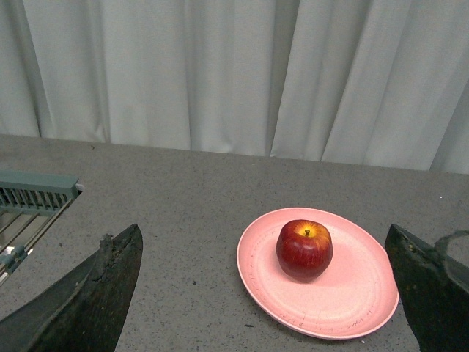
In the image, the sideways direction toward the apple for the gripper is right.
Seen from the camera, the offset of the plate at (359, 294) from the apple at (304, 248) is 82 millimeters right, 69 millimeters down and 25 millimeters forward.
